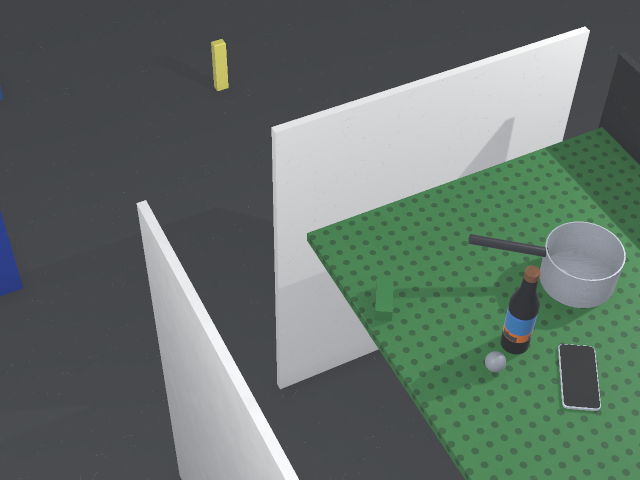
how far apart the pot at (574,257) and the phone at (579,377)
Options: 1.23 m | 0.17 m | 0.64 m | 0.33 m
0.33 m
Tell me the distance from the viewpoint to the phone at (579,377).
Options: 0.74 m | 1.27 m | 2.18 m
2.18 m
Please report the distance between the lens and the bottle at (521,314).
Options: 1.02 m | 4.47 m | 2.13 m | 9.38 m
2.13 m
